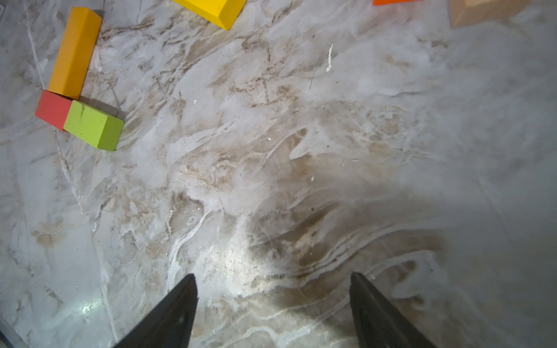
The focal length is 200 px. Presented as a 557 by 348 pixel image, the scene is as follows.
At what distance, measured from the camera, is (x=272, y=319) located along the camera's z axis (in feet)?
0.411

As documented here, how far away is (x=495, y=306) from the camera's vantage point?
0.093 meters

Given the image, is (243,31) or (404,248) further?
(243,31)

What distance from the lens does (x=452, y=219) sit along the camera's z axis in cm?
10.1

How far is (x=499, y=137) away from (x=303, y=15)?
13.6cm

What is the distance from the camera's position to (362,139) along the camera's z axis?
11.9cm

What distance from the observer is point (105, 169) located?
19.2 cm

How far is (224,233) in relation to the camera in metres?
0.143

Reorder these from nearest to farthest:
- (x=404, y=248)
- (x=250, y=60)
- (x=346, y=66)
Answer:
(x=404, y=248), (x=346, y=66), (x=250, y=60)

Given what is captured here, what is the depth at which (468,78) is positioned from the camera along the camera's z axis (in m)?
0.106

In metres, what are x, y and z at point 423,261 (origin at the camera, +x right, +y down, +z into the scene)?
(0.079, 0.044, 0.103)

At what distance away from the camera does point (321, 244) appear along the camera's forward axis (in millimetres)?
121

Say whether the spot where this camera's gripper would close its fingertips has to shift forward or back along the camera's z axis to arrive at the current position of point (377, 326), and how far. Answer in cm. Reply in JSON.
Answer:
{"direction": "back", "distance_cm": 2.4}

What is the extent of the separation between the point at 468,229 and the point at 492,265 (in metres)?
0.017

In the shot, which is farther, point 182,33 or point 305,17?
point 182,33

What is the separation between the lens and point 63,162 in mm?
216

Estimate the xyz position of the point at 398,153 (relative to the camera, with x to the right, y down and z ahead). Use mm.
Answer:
(72, -10, 113)

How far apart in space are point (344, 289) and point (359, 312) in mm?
30

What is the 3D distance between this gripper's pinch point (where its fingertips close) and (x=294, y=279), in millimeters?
33

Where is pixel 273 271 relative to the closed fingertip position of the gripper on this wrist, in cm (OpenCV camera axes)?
(-0.1, 1.0, 3.3)

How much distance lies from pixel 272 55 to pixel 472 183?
142 mm

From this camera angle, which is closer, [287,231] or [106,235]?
[287,231]

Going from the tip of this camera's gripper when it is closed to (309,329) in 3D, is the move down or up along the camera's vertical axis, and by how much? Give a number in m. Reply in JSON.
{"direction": "down", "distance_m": 0.038}

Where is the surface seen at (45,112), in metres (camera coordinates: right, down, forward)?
(-0.248, -0.061, 0.211)

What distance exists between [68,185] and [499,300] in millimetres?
349

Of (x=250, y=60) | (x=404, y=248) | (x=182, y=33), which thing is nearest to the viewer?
(x=404, y=248)

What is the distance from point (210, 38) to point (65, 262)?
0.249 meters
